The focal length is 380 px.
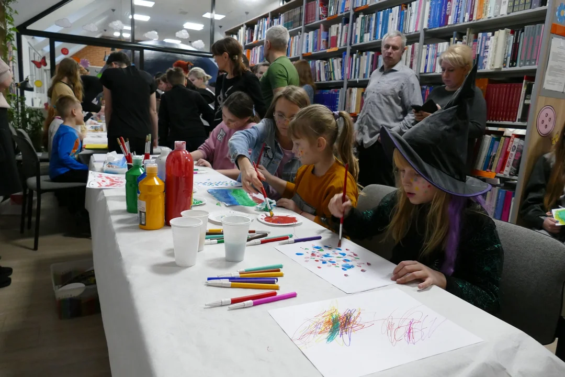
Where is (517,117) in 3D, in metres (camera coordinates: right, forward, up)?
(1.50, 2.46, 0.45)

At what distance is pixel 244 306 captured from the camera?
725 millimetres

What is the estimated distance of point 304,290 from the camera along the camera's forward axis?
81 cm

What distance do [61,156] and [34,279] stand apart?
1078mm

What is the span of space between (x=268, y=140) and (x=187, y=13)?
7118 millimetres

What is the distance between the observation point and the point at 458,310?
0.76m

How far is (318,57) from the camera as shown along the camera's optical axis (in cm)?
463

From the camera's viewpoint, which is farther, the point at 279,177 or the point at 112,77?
the point at 112,77

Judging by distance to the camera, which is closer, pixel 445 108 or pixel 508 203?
pixel 445 108

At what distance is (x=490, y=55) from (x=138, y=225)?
8.30 ft

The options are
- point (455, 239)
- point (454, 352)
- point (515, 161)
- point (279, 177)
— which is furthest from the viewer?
point (515, 161)

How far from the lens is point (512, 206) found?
2.40 metres

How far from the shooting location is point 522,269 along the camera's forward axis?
102 cm

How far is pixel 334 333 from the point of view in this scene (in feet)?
2.13

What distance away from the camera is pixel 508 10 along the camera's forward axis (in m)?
2.46

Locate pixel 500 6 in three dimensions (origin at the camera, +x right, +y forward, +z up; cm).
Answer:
(141, 249, 118)

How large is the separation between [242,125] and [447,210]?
1.57 metres

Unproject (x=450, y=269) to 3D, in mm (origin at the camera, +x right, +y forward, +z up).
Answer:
(451, 1036, -218)

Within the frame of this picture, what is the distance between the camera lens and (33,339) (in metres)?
1.69

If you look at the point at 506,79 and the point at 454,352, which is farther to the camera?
the point at 506,79

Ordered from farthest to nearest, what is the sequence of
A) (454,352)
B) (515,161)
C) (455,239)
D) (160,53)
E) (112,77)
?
(160,53)
(112,77)
(515,161)
(455,239)
(454,352)

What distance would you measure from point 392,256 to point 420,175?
14.3 inches

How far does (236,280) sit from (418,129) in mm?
605
